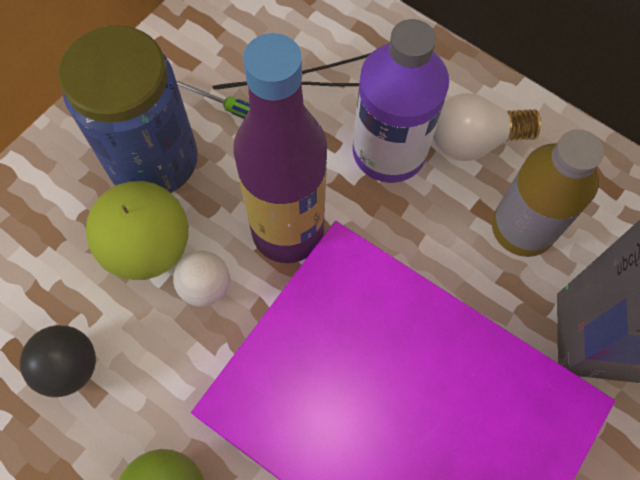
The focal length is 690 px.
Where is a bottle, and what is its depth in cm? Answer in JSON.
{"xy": [280, 153], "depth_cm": 40.8}
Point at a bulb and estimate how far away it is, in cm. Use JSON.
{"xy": [481, 126], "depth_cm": 54.7}
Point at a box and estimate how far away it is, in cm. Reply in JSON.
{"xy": [395, 382], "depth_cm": 49.8}
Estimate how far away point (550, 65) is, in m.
0.95
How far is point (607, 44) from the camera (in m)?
0.86
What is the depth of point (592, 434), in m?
0.49
